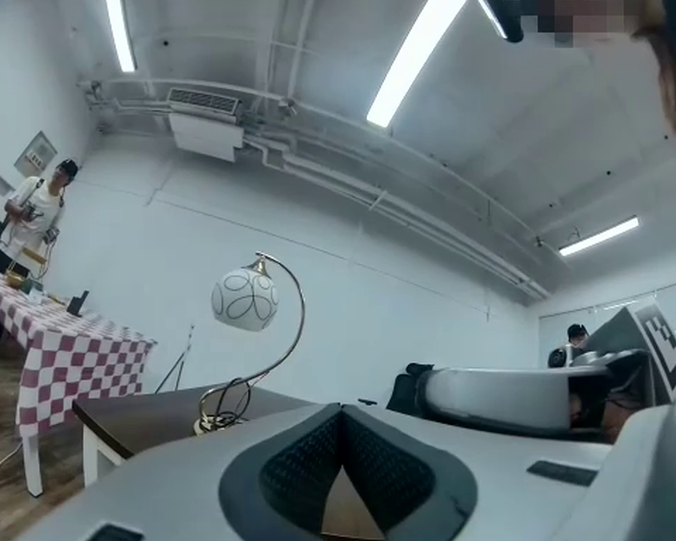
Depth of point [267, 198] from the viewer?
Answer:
~2.40 metres
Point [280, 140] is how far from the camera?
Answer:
~2.06 metres
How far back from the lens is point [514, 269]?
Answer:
~2.59 metres
